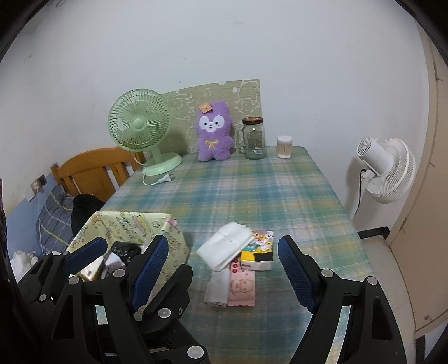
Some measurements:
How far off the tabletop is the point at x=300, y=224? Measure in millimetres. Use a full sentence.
Relative to the tabletop, the height of the point at x=300, y=224 is 0 millimeters.

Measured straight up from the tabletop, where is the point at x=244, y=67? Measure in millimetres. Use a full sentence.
Relative to the tabletop, the height of the point at x=244, y=67 is 328 millimeters.

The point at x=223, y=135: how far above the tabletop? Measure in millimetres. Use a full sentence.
Relative to the tabletop, the height of the point at x=223, y=135 is 87 millimeters.

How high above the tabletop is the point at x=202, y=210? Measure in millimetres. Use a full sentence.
Relative to the tabletop, the height of the point at x=202, y=210 is 0 millimeters.

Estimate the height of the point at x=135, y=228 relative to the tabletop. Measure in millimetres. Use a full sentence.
Measured up from the tabletop, the point at x=135, y=228 is at 66 millimeters.

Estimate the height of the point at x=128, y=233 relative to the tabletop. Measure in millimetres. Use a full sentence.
Measured up from the tabletop, the point at x=128, y=233 is at 52 millimeters.

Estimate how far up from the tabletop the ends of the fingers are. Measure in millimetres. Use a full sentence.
The tool tip's height over the tabletop is 154 millimeters.

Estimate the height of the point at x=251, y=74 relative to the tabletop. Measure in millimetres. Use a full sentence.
The point at x=251, y=74 is 298 millimeters above the tabletop.

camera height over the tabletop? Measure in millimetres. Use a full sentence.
The camera is 257 millimeters above the tabletop.

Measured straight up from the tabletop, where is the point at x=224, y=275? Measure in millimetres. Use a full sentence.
Relative to the tabletop, the height of the point at x=224, y=275 is 16 millimeters.

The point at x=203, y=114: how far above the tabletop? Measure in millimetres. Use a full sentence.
Relative to the tabletop, the height of the point at x=203, y=114 is 166 millimeters.

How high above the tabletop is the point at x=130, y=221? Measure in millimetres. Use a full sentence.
The point at x=130, y=221 is 82 millimeters above the tabletop.

